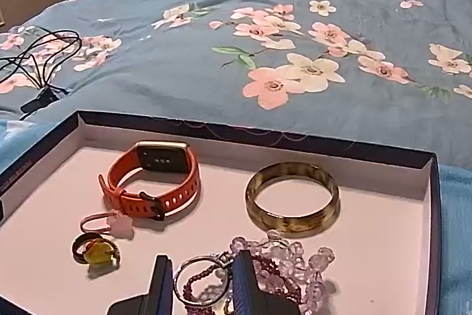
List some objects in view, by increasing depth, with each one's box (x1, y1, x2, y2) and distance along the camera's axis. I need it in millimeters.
1. brown bangle: [245, 161, 341, 234]; 244 mm
2. pink hair tie: [80, 210, 134, 239]; 267 mm
3. orange smartwatch: [98, 141, 200, 220]; 308 mm

